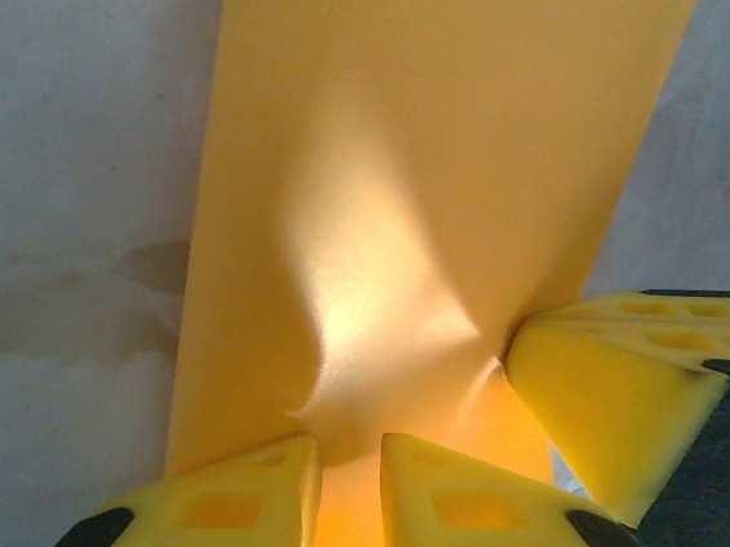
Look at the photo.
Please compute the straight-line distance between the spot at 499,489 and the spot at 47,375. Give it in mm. 62mm.
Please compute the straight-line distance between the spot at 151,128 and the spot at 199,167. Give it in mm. 8mm.
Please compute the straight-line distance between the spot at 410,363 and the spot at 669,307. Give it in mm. 63mm.
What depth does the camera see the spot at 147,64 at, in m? 0.061m.
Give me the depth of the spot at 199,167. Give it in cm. 6.8cm.
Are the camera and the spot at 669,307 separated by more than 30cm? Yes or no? No.
